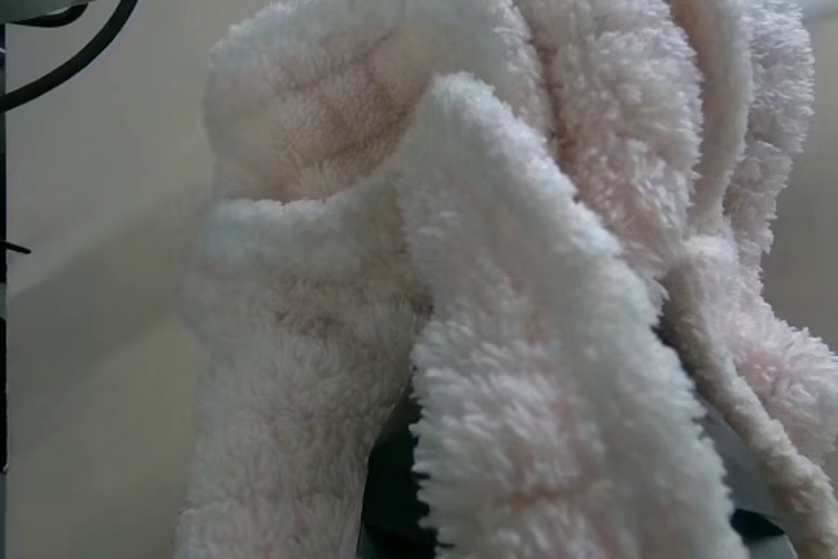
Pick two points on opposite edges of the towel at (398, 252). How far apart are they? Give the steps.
Actual span ≈ 8.3 cm
Opposite edges: (199, 252), (765, 252)
Apparent span = 765 − 199 = 566 px
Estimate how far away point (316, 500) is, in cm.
7.4
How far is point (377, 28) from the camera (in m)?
0.075
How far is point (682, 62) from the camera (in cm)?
6.8
